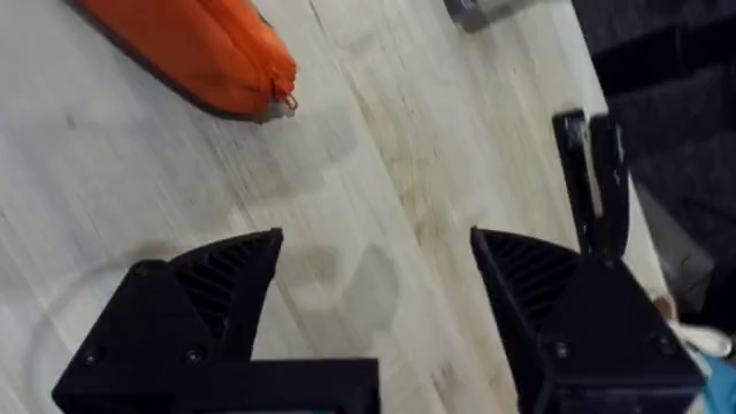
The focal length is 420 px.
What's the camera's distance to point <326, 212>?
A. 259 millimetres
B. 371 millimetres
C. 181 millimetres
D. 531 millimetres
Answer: B.
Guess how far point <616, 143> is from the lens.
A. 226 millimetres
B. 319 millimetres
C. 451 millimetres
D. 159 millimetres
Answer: C.
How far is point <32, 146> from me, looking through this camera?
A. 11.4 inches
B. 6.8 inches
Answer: A.
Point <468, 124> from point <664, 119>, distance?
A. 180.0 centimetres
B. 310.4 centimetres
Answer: A.
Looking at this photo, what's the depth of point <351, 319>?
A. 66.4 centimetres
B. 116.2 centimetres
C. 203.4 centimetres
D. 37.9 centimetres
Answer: D.
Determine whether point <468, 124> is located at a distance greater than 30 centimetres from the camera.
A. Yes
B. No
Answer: A.
